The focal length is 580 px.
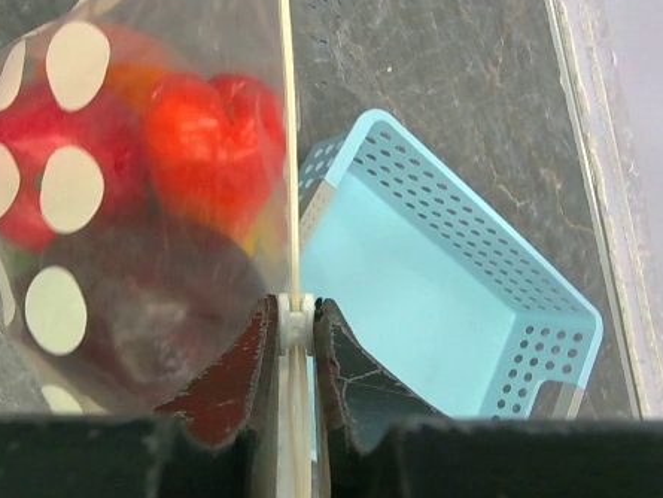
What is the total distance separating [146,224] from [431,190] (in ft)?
0.930

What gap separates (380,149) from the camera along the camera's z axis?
408 millimetres

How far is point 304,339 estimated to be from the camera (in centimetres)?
13.1

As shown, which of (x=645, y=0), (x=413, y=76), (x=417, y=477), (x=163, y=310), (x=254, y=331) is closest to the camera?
(x=417, y=477)

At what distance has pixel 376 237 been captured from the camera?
46.9 centimetres

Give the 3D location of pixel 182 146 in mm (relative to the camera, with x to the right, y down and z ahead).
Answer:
(-45, -31, 173)

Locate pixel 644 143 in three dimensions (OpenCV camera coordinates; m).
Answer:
(0.325, -0.110, 0.615)

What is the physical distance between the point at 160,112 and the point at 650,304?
646mm

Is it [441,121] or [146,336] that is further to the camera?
[441,121]

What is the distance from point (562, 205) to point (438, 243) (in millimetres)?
185

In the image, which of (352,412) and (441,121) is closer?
(352,412)

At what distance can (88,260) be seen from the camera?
0.183 m

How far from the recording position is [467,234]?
1.521ft

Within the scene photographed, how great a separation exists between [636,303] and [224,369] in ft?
2.207

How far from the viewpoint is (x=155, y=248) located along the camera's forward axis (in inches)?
6.89

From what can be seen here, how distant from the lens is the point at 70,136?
18.6 cm

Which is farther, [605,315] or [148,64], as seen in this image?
[605,315]

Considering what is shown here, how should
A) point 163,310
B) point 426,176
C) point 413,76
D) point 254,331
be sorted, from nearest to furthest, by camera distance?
1. point 254,331
2. point 163,310
3. point 426,176
4. point 413,76

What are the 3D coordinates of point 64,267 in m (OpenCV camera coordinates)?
(-0.088, 0.006, 0.187)

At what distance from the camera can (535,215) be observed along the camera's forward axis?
581mm

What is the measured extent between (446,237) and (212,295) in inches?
13.43

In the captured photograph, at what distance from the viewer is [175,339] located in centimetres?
17.2

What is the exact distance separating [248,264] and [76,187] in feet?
0.222
